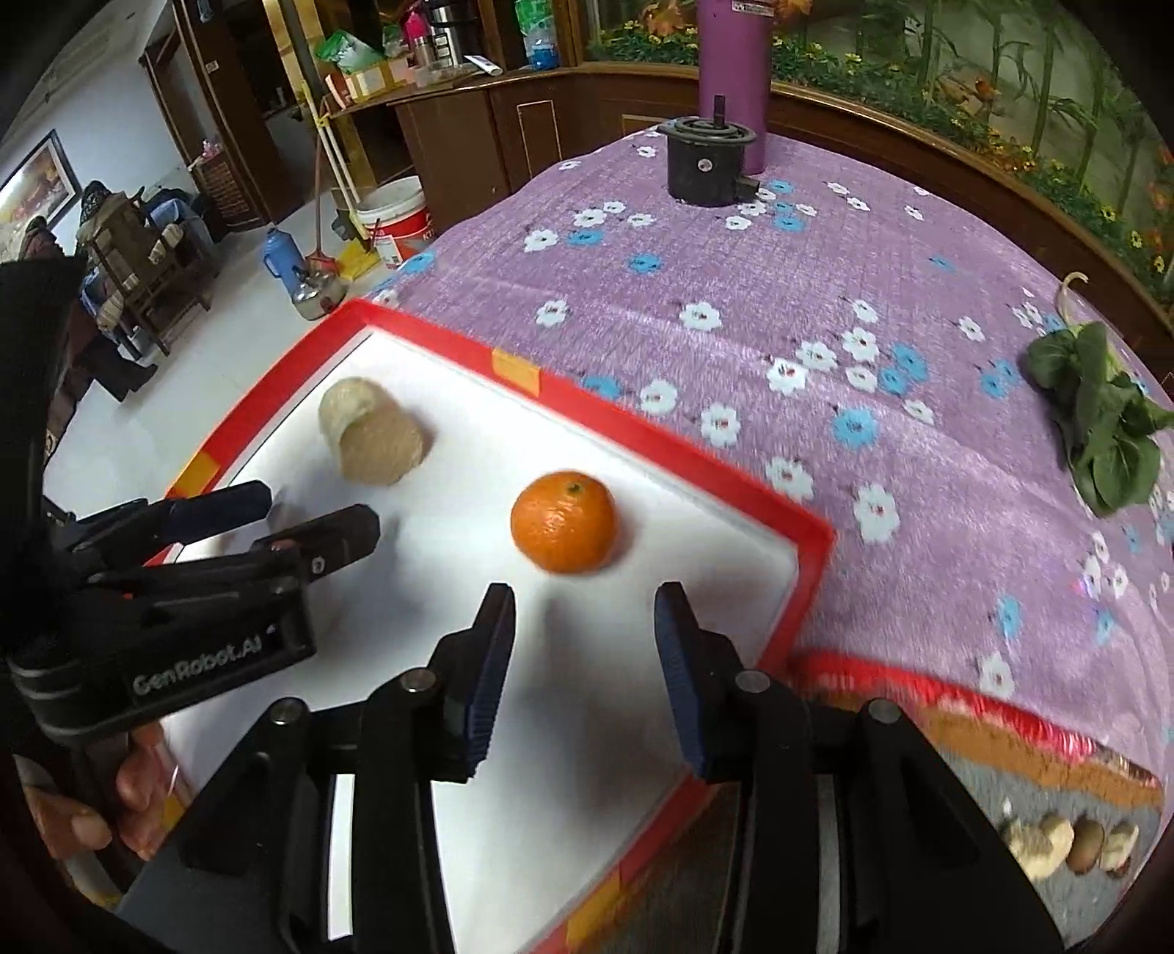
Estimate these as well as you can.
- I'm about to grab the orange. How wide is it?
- The true width of the orange is 3.4 centimeters.
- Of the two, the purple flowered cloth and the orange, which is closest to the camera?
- For the purple flowered cloth versus the orange, closer to the camera is the orange.
